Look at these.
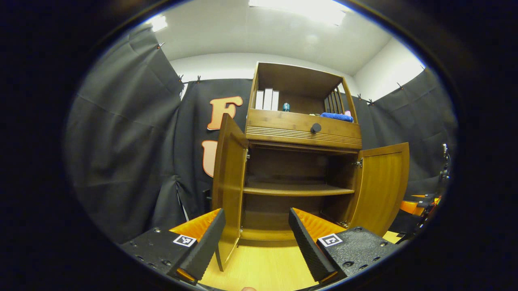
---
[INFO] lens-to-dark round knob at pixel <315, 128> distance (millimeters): 463
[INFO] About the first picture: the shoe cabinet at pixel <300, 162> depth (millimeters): 813
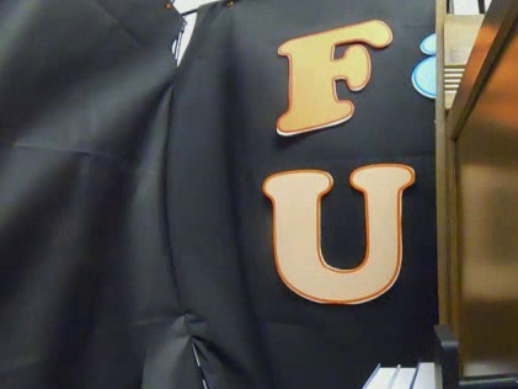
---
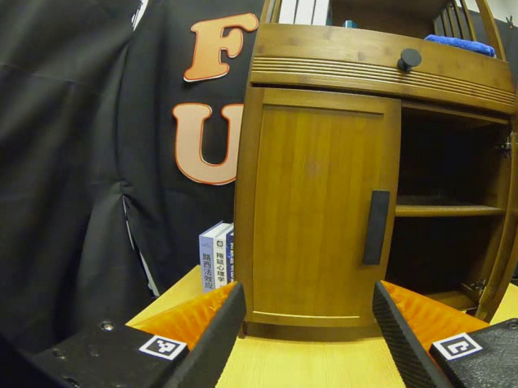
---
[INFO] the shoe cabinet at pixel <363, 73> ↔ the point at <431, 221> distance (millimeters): 614
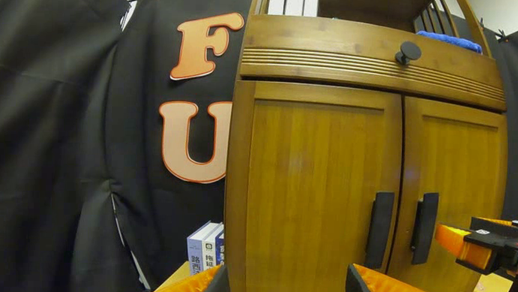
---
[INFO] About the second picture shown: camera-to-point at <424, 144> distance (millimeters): 742
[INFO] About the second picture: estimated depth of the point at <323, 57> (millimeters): 883
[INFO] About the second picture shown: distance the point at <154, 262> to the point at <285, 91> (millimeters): 513
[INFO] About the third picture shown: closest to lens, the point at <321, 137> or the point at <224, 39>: point at <321, 137>
